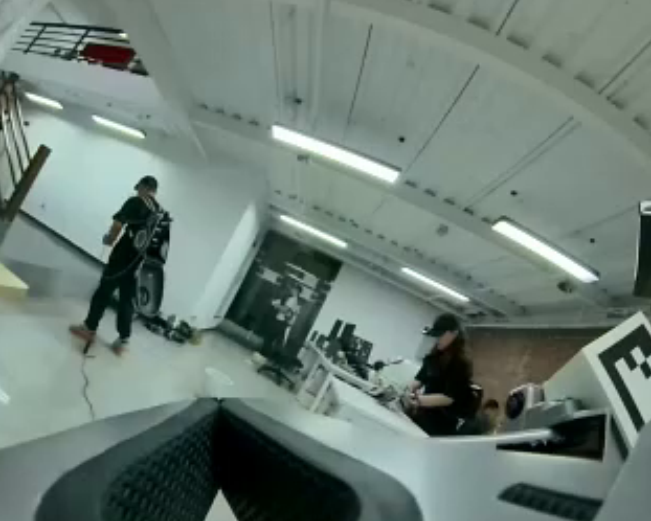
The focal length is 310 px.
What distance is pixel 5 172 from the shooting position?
10.076ft

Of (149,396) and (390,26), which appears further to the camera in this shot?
(149,396)

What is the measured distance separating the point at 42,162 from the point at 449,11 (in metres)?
4.89

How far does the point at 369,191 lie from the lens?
4.11 metres

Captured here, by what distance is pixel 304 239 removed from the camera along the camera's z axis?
17.994ft

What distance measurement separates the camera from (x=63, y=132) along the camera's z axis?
166.47 inches

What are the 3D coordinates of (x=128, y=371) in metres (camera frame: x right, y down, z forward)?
(-1.477, 0.913, 2.093)

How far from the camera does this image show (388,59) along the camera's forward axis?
2.12 meters

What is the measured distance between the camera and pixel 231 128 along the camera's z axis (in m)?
3.52

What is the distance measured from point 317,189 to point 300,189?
0.35 metres

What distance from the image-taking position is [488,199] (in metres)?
3.24

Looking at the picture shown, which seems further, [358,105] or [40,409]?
[358,105]

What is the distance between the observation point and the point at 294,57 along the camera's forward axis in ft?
7.76

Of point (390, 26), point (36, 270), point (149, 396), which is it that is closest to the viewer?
point (390, 26)

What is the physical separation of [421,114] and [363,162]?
0.61m

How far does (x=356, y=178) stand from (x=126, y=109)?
3.92 meters

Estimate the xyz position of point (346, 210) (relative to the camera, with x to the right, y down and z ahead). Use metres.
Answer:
(0.325, -0.749, 4.918)

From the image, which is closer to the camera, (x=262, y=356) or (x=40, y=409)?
(x=40, y=409)

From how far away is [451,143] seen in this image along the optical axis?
2.72m

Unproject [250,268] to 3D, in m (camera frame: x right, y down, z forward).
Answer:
(-1.235, 0.146, 5.239)

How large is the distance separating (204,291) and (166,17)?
3.48 meters

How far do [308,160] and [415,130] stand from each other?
1.13 metres

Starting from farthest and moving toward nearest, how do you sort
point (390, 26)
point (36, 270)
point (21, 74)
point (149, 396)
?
point (21, 74), point (36, 270), point (149, 396), point (390, 26)
